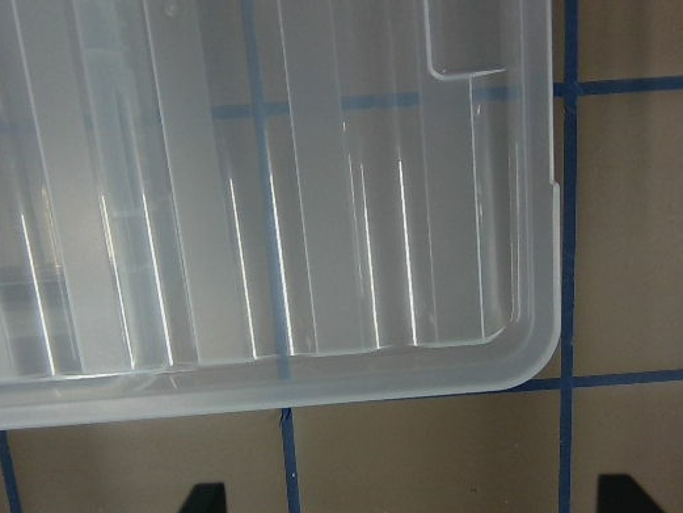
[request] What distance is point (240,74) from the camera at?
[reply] about 446 millimetres
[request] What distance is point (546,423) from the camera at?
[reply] about 510 millimetres
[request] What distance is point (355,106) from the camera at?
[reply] about 450 millimetres
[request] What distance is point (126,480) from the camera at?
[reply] about 527 millimetres
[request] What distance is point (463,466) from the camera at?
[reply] about 519 millimetres
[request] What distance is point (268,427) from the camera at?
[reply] about 516 millimetres
